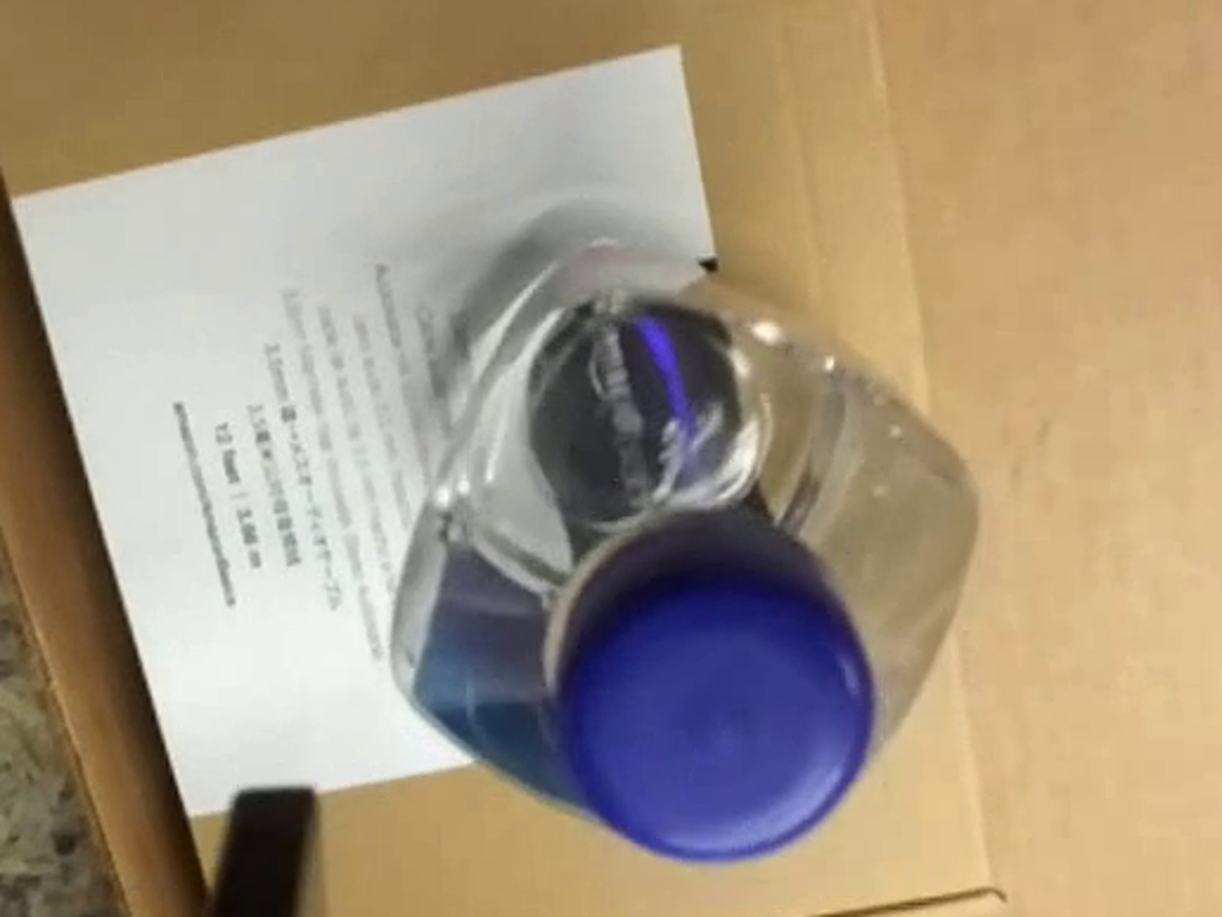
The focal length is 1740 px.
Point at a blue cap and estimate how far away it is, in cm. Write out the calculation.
Location: (714, 671)
Edge pixels: (562, 739), (872, 687)
Size in pixels = √((872 - 562)² + (739 - 687)²) = 314 px
Physical size ≈ 3.1 cm
Depth = focal length × physical size / size in pixels = 1740 × 3.1 / 314 = 17.2 cm
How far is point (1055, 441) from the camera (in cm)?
35.2
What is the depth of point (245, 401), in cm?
34.3
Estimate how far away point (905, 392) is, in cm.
34.5
